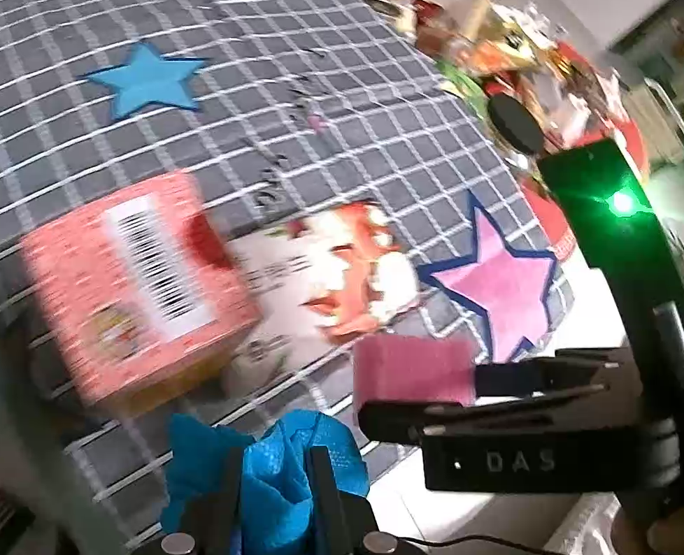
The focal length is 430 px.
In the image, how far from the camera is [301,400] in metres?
0.301

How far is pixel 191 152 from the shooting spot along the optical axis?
0.349 meters

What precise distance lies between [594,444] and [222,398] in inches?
9.72

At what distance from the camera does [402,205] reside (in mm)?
423

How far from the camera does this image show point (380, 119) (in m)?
0.458

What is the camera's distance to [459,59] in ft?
2.515

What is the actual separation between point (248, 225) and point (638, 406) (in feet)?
1.001

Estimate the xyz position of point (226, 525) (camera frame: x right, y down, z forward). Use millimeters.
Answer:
(-22, 49, 72)

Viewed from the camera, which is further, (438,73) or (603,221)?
(438,73)

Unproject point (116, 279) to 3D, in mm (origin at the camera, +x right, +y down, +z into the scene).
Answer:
(-83, -1, 144)

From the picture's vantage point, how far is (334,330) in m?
0.268

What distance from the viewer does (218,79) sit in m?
0.395

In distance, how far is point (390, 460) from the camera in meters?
0.315

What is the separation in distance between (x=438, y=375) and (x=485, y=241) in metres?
0.293

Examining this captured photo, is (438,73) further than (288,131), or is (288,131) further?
(438,73)

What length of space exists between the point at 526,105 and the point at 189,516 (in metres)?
1.016

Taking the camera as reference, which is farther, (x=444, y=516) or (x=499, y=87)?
(x=444, y=516)

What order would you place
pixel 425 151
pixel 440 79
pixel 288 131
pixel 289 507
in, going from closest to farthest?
pixel 289 507, pixel 288 131, pixel 425 151, pixel 440 79

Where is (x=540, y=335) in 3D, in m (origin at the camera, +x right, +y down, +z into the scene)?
(0.222, 0.055, 0.439)

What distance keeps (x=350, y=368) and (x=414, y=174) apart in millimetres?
231

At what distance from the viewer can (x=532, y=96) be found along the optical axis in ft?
2.806

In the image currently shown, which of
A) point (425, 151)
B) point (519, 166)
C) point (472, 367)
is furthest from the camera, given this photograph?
point (519, 166)

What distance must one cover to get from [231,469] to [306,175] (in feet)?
1.074
